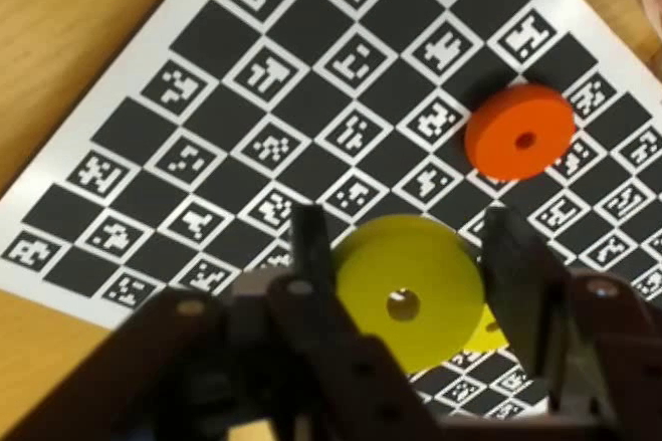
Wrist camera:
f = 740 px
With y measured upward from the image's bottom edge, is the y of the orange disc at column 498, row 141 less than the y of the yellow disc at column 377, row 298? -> no
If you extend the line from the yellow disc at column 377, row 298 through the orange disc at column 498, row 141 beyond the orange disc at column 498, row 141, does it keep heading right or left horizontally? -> right
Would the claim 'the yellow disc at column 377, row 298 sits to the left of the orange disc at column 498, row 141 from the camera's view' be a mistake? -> no
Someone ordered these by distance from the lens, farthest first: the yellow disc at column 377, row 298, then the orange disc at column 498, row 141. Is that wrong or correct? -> wrong
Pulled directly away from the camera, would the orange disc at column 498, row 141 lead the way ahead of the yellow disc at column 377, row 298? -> yes
